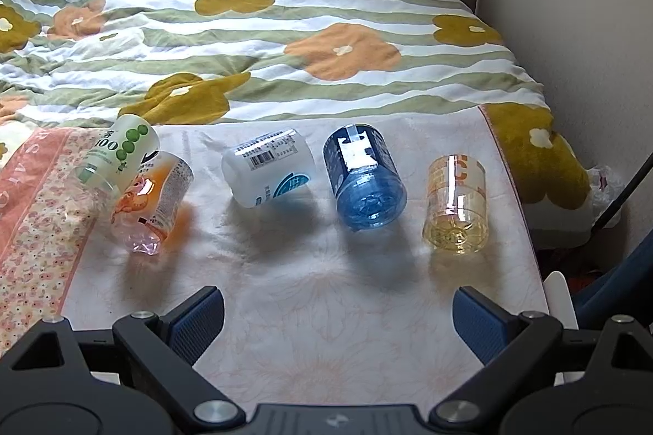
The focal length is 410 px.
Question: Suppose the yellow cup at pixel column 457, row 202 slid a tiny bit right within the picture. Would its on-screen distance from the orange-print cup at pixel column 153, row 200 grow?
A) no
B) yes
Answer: B) yes

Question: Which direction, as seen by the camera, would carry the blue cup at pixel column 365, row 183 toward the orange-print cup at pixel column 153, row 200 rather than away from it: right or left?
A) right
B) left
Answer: B) left

